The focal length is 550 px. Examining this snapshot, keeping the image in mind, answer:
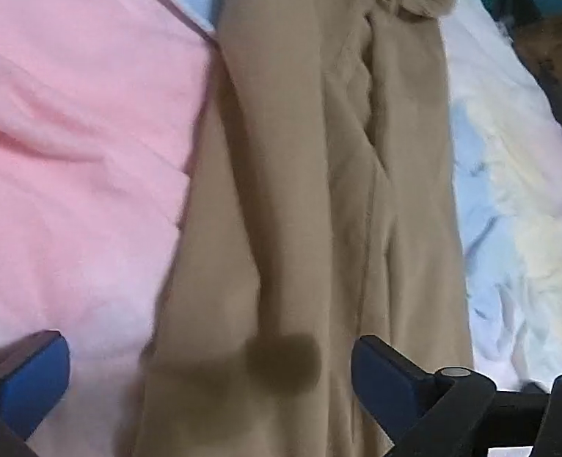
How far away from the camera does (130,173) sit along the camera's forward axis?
17.1 centimetres

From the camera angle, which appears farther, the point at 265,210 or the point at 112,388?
the point at 265,210

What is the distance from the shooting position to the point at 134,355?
0.504 ft

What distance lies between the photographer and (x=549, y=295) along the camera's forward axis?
1.916ft

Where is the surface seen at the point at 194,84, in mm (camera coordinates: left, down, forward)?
(33, -57, 209)

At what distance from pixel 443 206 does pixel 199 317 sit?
0.212m

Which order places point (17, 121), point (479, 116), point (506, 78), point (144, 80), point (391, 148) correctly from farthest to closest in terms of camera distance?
1. point (506, 78)
2. point (479, 116)
3. point (391, 148)
4. point (144, 80)
5. point (17, 121)

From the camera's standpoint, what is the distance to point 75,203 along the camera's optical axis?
0.153 meters

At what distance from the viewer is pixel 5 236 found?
5.23 inches

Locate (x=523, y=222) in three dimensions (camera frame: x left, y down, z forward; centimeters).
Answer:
(-26.8, -0.5, 56.0)

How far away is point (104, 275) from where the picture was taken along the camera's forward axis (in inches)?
6.01

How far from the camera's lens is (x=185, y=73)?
206 millimetres

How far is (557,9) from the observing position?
1725 mm

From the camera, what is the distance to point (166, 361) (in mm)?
159

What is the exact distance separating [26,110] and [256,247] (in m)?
0.092

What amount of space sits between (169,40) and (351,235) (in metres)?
0.114

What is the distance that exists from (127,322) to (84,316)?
14 mm

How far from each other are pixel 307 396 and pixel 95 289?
0.082m

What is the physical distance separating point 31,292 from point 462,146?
0.408 metres

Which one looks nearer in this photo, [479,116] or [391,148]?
[391,148]

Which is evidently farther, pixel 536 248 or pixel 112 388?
pixel 536 248

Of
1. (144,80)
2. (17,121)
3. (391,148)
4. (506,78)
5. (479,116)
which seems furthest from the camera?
(506,78)

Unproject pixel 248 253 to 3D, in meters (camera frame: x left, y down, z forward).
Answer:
(0.012, 0.009, 0.194)
